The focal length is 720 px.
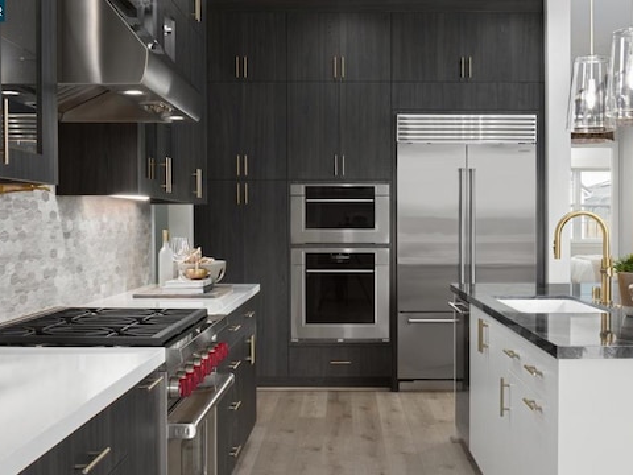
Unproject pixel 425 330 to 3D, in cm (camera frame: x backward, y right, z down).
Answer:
(-530, 81, 69)

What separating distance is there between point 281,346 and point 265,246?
2.47 feet

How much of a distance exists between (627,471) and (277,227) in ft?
11.7

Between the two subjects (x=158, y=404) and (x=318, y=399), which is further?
(x=318, y=399)

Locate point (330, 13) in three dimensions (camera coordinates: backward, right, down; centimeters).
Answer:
(-537, 10, -167)

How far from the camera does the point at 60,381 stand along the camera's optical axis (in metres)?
1.68

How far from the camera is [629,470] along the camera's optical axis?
2.08 m

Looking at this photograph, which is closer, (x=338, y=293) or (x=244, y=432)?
(x=244, y=432)

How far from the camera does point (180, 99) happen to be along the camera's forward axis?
104 inches

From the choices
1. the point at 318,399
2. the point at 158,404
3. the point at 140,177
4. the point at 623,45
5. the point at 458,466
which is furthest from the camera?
the point at 318,399

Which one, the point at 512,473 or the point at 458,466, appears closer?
the point at 512,473

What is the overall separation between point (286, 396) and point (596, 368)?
132 inches

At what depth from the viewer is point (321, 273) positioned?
532 centimetres

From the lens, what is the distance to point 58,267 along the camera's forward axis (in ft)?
9.87

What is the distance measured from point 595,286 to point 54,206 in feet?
8.49

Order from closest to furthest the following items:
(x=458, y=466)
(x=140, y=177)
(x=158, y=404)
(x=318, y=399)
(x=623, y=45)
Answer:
(x=158, y=404) < (x=623, y=45) < (x=140, y=177) < (x=458, y=466) < (x=318, y=399)

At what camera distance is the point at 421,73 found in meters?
5.33

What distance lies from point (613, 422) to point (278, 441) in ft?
7.90

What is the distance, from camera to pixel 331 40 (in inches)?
211

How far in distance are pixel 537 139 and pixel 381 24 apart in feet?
4.72

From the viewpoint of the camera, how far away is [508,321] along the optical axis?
2.56m

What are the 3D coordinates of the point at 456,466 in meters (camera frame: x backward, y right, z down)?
(-3.66, 0.72, 1.17)

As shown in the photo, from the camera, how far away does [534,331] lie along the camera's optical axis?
7.34 ft
